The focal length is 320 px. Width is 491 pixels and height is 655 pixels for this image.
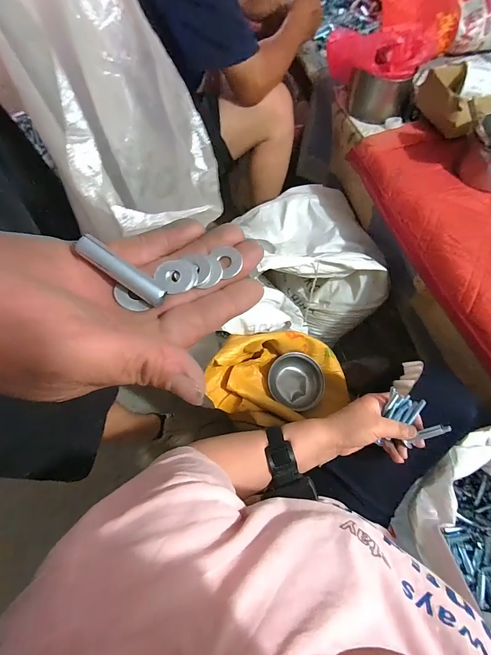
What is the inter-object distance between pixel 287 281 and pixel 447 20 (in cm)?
70.8

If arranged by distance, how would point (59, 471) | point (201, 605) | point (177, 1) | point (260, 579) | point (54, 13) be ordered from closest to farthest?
point (201, 605)
point (260, 579)
point (54, 13)
point (59, 471)
point (177, 1)

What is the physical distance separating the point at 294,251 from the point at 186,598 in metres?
0.757

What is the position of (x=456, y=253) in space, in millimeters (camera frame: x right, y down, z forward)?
(381, -130, 564)

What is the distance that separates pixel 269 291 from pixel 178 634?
2.123ft

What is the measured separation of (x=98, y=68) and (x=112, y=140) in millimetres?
68

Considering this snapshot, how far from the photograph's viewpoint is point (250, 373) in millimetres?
730

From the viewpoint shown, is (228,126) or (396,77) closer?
(396,77)

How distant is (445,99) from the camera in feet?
2.134

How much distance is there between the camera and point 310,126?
0.958 metres

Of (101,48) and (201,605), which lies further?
(101,48)

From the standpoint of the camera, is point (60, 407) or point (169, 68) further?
point (60, 407)

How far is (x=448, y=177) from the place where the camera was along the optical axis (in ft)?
2.188

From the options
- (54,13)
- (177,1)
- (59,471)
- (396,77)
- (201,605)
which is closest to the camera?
(201,605)

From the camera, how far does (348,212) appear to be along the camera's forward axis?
2.810ft

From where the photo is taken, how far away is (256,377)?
29.68 inches

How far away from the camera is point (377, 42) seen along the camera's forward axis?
655 millimetres

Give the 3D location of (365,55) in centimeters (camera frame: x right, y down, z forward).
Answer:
(24.7, -54.6, 68.0)

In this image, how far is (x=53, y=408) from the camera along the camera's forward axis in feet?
1.376

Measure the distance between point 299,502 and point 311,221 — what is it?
70.2 centimetres

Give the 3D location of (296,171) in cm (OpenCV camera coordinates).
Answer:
(16.9, -49.3, 105.9)

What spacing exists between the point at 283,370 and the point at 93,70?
625 mm

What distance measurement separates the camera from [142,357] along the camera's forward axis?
0.431ft
